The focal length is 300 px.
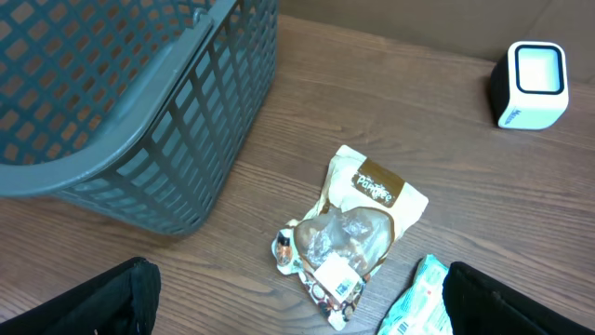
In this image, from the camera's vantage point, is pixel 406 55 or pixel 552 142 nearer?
pixel 552 142

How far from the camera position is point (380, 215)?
420mm

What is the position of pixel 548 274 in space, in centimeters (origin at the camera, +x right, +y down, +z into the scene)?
(33.8, 14.3, 40.5)

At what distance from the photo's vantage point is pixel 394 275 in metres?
0.408

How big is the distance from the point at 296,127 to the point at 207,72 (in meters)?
0.259

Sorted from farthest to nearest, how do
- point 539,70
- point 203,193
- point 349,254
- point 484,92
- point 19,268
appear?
point 484,92
point 539,70
point 19,268
point 349,254
point 203,193

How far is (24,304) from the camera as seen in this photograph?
39.7cm

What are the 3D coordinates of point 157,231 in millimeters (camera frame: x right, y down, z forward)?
(-170, 75, 361)

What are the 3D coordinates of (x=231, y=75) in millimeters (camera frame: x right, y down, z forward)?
(-76, -103, 335)

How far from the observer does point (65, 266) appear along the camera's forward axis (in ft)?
1.377

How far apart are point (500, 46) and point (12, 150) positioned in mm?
788

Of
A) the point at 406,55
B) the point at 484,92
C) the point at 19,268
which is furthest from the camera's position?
the point at 406,55

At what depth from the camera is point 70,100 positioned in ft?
1.407

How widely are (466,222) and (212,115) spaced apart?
1.257ft

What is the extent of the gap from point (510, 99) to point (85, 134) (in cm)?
67.1

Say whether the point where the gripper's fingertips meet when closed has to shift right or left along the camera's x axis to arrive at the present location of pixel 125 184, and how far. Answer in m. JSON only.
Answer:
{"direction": "left", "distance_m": 0.133}

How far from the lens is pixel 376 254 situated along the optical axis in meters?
0.403

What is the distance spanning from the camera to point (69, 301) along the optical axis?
65 mm

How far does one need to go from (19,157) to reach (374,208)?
455 mm

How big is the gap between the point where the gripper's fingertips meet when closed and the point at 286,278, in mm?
333

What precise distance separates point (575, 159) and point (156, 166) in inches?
24.34

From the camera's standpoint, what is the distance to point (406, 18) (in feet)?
1.968

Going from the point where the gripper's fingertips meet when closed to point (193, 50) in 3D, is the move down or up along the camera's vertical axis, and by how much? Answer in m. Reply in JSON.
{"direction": "up", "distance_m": 0.129}

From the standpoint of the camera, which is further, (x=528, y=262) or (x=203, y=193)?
(x=528, y=262)

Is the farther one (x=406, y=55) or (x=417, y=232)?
(x=406, y=55)

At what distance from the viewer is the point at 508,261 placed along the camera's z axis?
414mm

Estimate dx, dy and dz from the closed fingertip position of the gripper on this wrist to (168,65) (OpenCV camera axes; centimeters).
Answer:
(-9.9, -11.2, 13.4)
